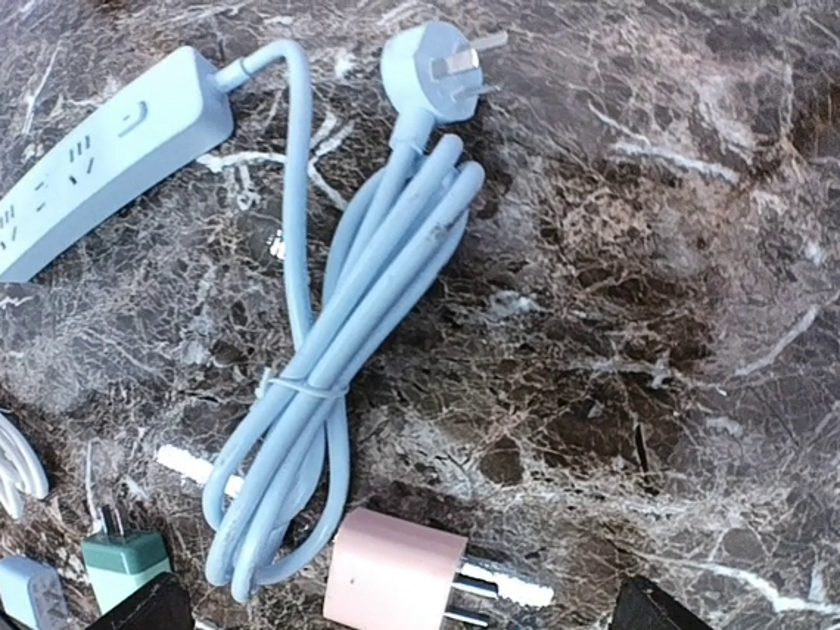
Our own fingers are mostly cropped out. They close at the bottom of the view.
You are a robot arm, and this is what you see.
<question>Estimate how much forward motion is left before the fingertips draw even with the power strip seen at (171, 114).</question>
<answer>approx. 5.5 inches</answer>
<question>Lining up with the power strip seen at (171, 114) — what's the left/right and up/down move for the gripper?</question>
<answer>3.8 inches to the left, then 3.9 inches up</answer>
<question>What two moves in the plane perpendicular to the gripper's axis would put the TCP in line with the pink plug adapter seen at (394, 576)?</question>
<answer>0.1 inches to the left, then 1.8 inches down</answer>
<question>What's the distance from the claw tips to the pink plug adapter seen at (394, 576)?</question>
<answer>approx. 2.5 inches</answer>
